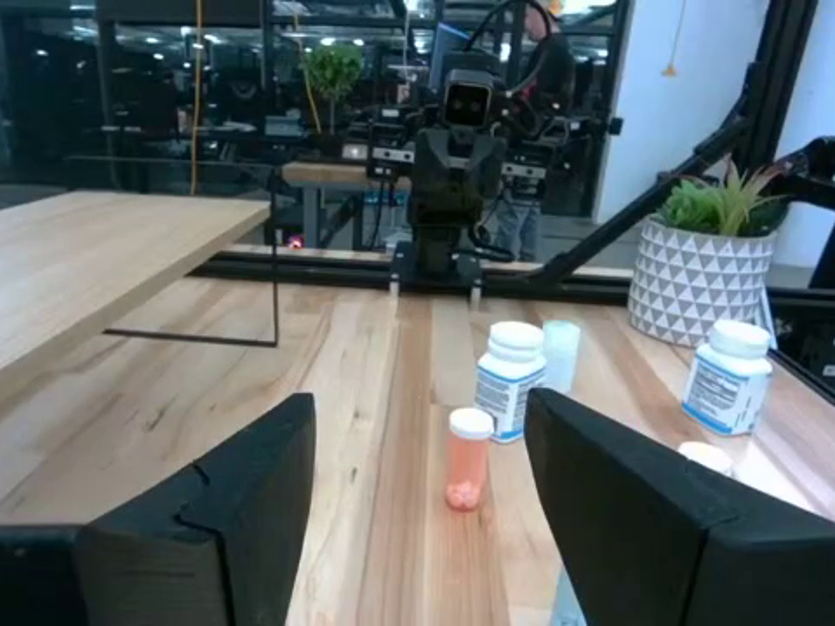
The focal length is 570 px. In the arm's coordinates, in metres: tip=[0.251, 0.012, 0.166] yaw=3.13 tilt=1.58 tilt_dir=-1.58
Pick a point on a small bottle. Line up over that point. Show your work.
Small bottle: pixel (472, 423)
Where the gripper would land: below the image
Gap right in the image: about 0.058 m
Gap up in the image: about 0.204 m
Image right, in the arm's axes = (cos(yaw), sin(yaw)) = (cos(3.13), sin(3.13)) = (-1.000, 0.012)
Image up, in the arm's axes = (-sin(yaw), cos(yaw)) = (-0.012, -1.000)
Move = gap right * image right + gap up * image up = 0.058 * (-1.000, 0.012) + 0.204 * (-0.012, -1.000) = (-0.060, -0.203) m
Target = tip + move = (0.251, 0.012) + (-0.060, -0.203) = (0.191, -0.191) m
Length of the move = sqrt((-0.060)^2 + (-0.203)^2) = 0.212 m
Lined up before moving (within 0.02 m)? 0.212 >= 0.02, so no
